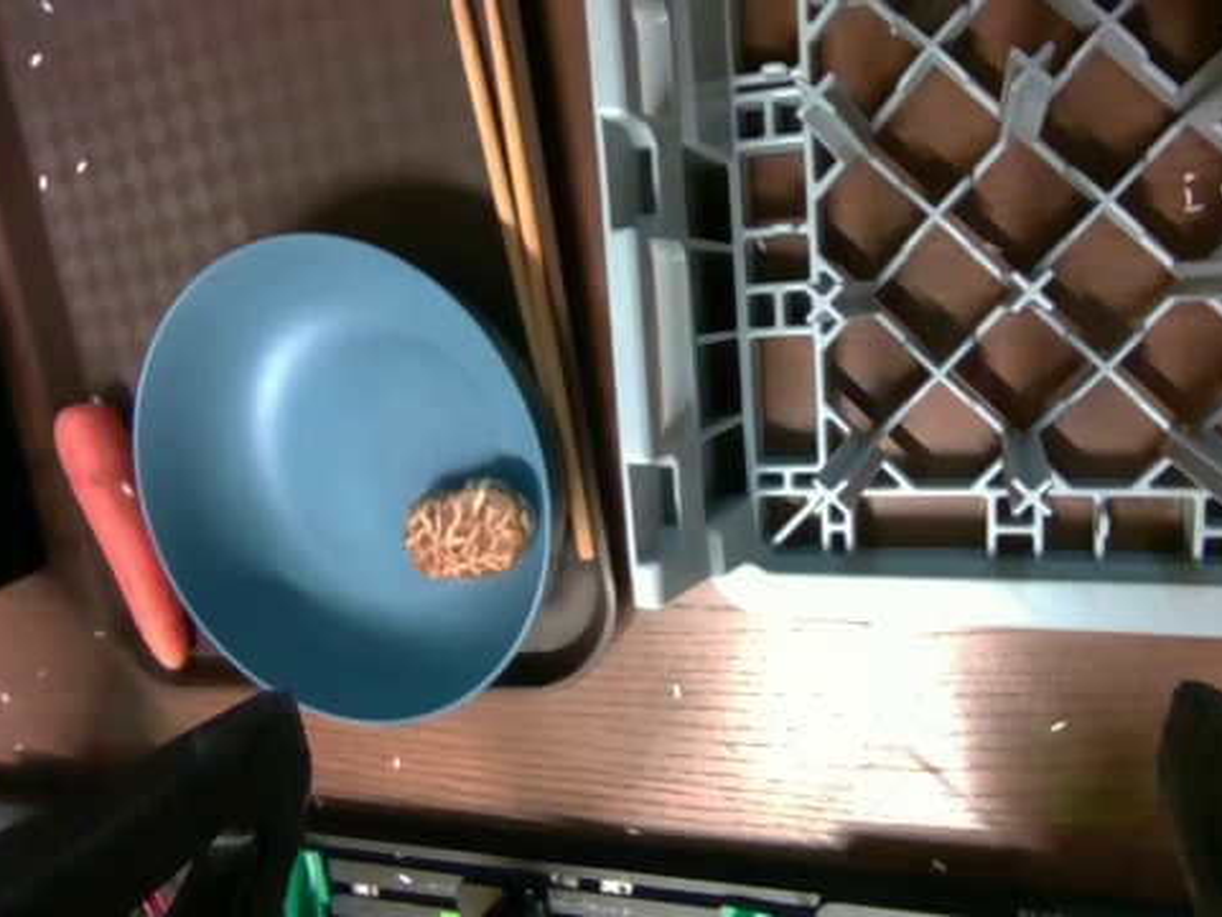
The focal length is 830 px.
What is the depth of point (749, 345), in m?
0.306
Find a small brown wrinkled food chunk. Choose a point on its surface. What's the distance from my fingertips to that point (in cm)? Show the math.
Where the fingertips would meet: pixel (736, 757), depth ≈ 9.5 cm
Small brown wrinkled food chunk: pixel (472, 526), depth ≈ 34.1 cm
Ahead = object depth - fingertip depth = 34.1 - 9.5 = 24.6 cm
Right of the fingertips ≈ -10.9 cm
Down from the fingertips ≈ -0.5 cm
Distance = √(ahead² + right² + down²) = √(24.6² + (-10.9)² + (-0.5)²) = 26.9 cm
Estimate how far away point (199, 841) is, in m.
0.066
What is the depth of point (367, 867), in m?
0.411
